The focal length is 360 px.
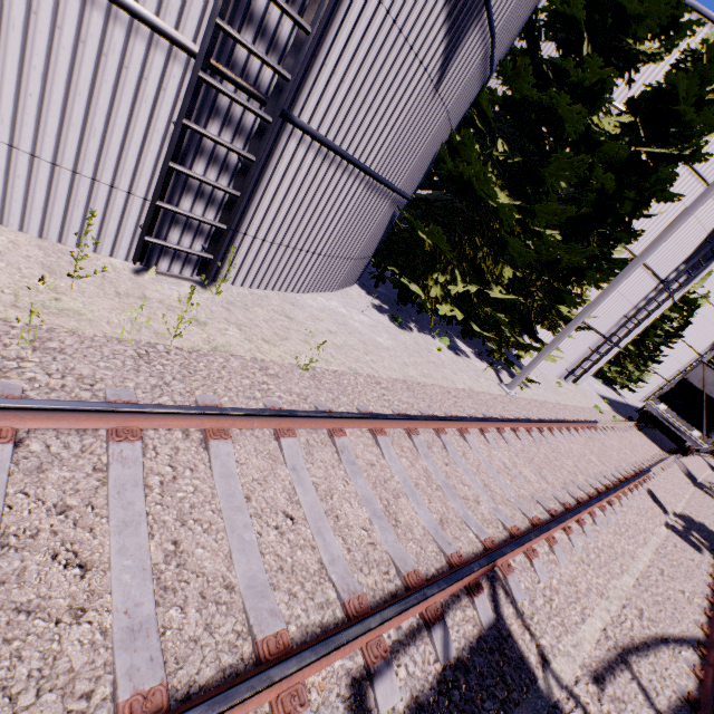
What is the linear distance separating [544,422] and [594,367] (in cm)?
1231

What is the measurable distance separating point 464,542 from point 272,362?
3.45 metres

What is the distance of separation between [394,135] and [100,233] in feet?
16.5

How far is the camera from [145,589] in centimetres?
228

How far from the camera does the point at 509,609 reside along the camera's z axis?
13.0ft

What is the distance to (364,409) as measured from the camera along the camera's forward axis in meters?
5.25

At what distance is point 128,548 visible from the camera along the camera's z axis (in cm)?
240

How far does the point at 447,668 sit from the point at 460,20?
846 centimetres

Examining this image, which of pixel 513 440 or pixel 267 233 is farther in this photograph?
pixel 513 440

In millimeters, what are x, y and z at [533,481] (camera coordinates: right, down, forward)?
(3345, 2353, 6754)

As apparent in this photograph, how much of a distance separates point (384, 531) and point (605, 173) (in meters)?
12.6

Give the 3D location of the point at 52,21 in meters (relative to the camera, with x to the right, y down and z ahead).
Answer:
(-2.93, -3.23, 3.44)

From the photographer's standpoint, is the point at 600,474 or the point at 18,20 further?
the point at 600,474

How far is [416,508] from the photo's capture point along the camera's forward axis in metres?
4.32

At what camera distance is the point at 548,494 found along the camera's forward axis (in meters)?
6.65

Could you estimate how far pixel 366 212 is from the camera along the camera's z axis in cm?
762

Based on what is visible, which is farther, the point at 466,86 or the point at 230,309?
the point at 466,86

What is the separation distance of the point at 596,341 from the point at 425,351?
12.1 metres

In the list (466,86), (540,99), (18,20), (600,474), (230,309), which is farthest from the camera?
(600,474)

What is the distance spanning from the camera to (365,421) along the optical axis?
16.1 ft

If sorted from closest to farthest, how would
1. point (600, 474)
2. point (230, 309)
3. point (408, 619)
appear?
point (408, 619), point (230, 309), point (600, 474)

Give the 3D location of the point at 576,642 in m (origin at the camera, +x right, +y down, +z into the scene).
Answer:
(2.66, 3.46, 4.33)

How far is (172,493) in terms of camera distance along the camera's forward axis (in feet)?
9.37
